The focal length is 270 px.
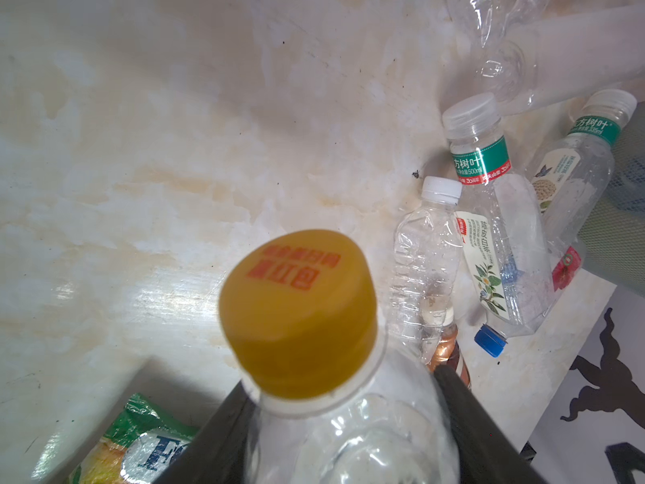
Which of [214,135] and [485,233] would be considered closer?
[214,135]

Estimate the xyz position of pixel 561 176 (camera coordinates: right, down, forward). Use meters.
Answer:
(0.240, -0.061, 0.248)

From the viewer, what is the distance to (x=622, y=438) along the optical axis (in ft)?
1.613

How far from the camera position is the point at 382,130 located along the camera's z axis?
20.9 cm

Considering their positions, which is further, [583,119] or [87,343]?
[583,119]

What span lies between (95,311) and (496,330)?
15.12 inches

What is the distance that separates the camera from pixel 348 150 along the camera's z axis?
205 millimetres

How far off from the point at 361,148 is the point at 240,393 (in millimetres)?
176

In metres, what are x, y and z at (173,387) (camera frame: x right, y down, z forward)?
(-0.113, 0.105, 0.224)

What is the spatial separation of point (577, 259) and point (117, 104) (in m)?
0.430

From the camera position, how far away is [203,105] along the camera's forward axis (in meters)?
0.165

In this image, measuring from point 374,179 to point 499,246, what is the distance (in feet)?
0.403

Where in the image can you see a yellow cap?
[297, 309]

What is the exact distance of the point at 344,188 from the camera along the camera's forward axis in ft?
0.704

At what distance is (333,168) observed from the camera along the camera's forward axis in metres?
0.206

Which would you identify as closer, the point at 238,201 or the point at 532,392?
the point at 238,201

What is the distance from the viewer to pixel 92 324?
18.9 centimetres

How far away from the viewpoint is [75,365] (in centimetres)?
19.4
